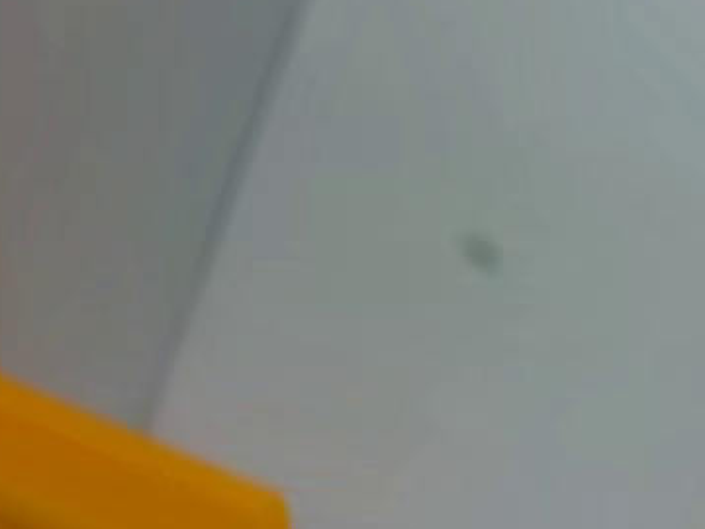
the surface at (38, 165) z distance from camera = 65 cm.
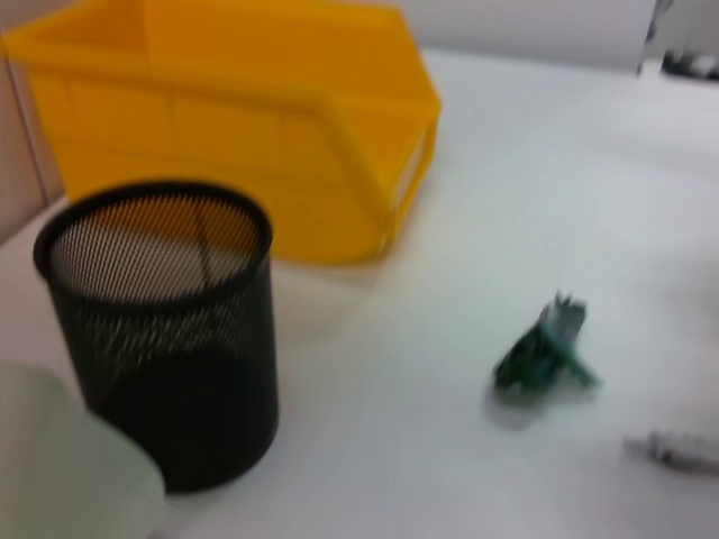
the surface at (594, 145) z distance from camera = 55 cm.
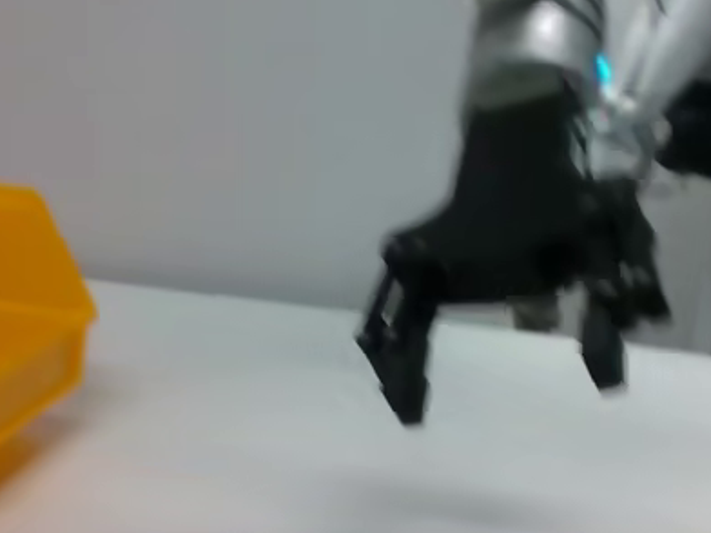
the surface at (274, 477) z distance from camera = 53 cm.
